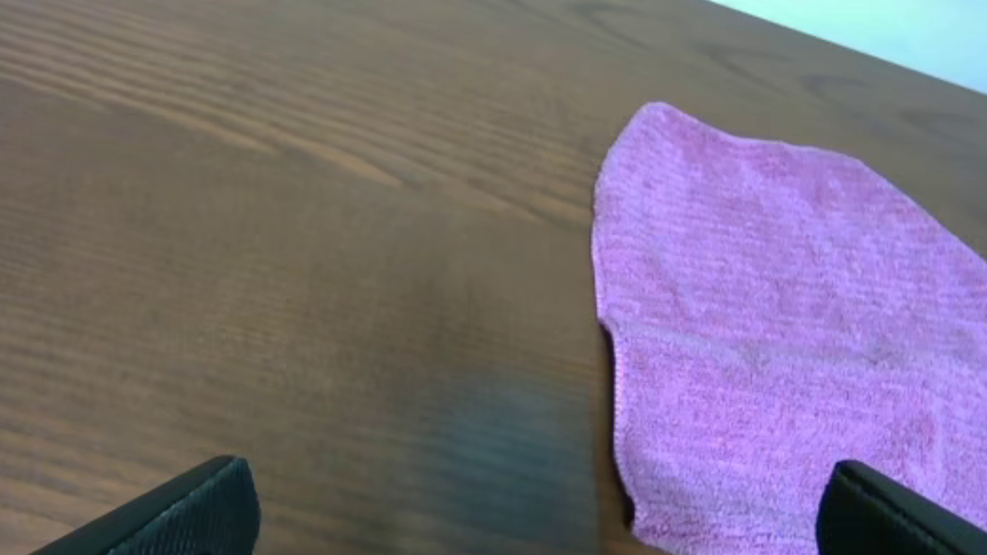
For the next grasp on the cloth at (828, 340), shift left or shift right? Answer: right
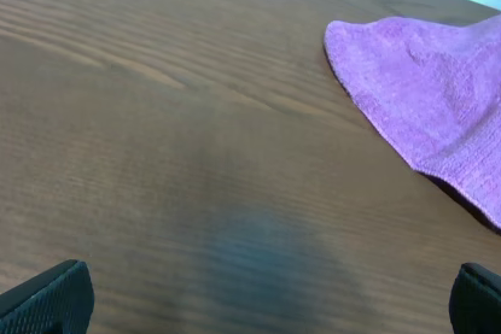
For the next grasp on the cloth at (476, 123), shift left or shift right? Answer: right
